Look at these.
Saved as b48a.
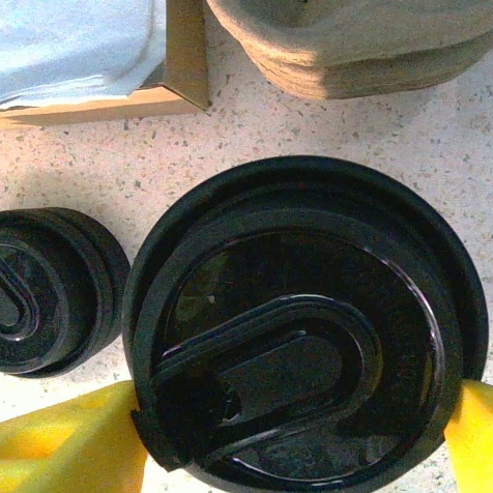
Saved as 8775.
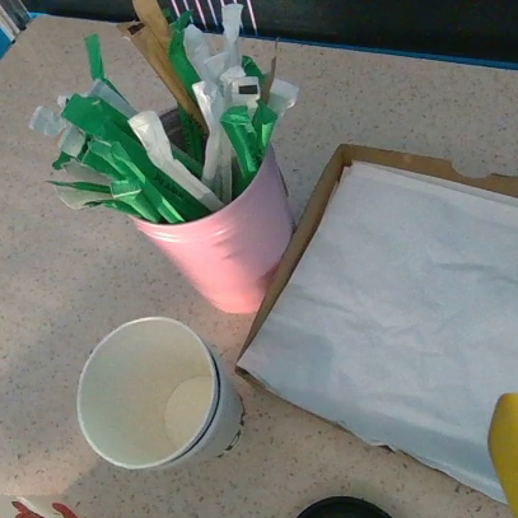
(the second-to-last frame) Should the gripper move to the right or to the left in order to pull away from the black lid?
Right
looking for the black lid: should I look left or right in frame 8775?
Right
